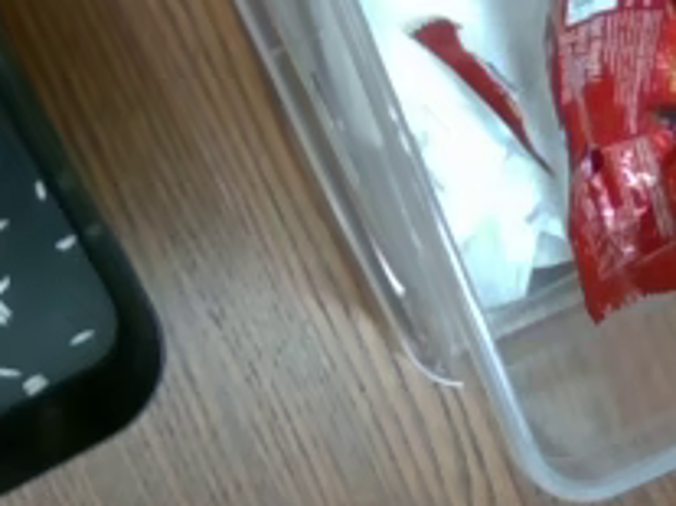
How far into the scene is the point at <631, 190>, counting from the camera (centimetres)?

29.3

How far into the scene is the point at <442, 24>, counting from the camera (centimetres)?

29.5

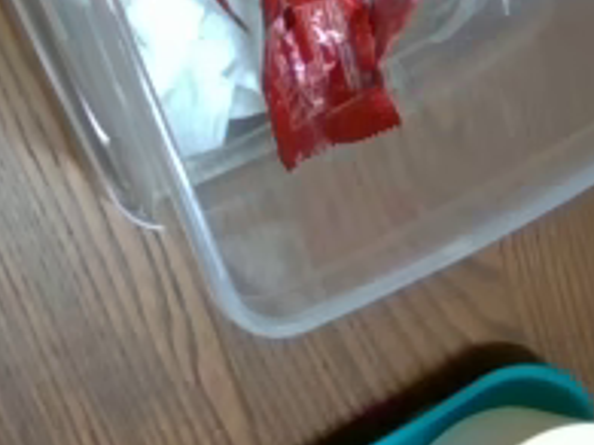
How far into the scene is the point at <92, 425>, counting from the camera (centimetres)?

34.9

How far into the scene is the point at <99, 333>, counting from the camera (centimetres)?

34.2

